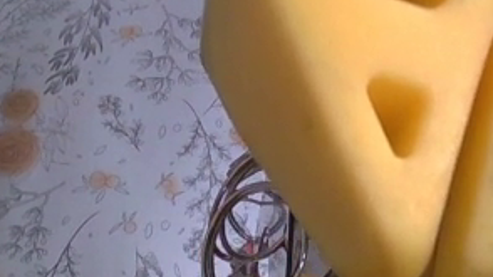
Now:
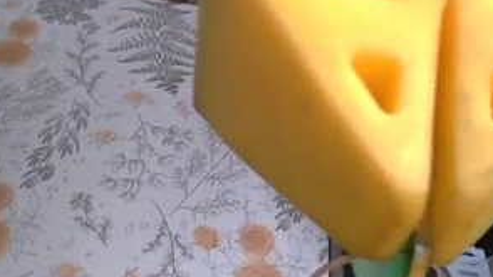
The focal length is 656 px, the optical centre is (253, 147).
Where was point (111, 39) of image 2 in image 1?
out of view
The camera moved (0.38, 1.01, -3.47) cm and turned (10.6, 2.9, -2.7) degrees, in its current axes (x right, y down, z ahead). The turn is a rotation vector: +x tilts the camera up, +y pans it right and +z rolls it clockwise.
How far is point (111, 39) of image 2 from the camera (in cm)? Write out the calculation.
In image 1: out of view, so can't triangulate
Depth ≈ 65.5 cm
